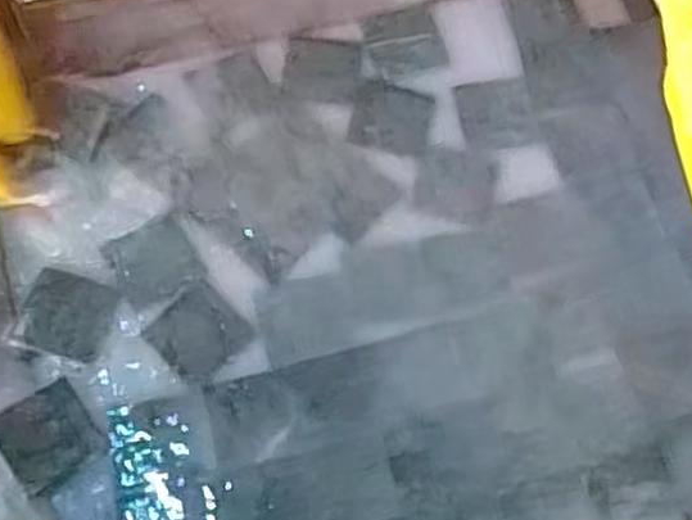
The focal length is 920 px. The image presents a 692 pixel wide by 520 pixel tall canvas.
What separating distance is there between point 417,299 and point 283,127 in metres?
0.134

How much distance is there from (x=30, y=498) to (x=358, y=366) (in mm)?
185

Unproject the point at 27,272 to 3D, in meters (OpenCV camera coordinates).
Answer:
(-0.179, 0.007, 0.519)

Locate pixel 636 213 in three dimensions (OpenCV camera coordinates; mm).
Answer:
(171, -27, 538)

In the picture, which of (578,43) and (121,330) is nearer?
(121,330)

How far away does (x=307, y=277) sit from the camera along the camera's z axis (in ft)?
1.718

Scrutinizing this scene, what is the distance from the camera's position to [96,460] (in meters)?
0.492

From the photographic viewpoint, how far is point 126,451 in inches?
19.41

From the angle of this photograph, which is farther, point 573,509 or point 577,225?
point 577,225

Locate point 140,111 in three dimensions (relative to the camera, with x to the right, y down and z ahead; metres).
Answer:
(-0.123, -0.089, 0.553)

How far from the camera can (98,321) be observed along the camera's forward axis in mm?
514

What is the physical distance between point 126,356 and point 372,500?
15.6cm

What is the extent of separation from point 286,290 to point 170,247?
0.072m

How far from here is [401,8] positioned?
0.580 meters

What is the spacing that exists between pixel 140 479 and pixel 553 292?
25.1 centimetres

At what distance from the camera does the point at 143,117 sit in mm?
552

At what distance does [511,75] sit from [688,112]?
171 mm

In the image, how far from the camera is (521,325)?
0.519 metres

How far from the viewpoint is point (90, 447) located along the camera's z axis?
493 millimetres

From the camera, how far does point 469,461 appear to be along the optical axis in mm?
490

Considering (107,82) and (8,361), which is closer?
(8,361)
